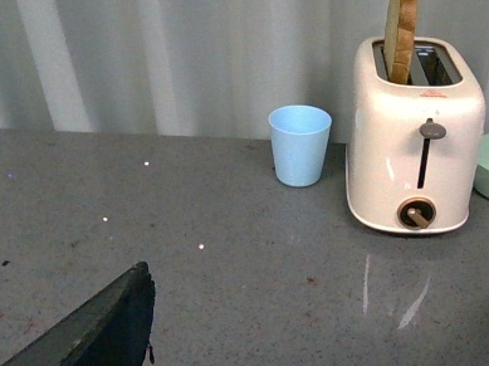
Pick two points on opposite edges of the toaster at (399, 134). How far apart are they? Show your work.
Physical size ~ 13.0 cm
Endpoints: (352, 130), (480, 141)
Size in pixels = sqrt((480 - 352)**2 + (141 - 130)**2) = 128 px
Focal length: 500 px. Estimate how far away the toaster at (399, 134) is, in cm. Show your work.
Distance from the camera = focal length * physical size / size in pixels = 500 * 13.0 / 128 = 50.8 cm
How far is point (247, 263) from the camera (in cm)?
51.9
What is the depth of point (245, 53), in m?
0.688
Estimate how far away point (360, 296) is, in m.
0.487
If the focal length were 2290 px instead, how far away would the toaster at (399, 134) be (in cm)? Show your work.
Distance from the camera = focal length * physical size / size in pixels = 2290 * 13.0 / 128 = 232.6 cm
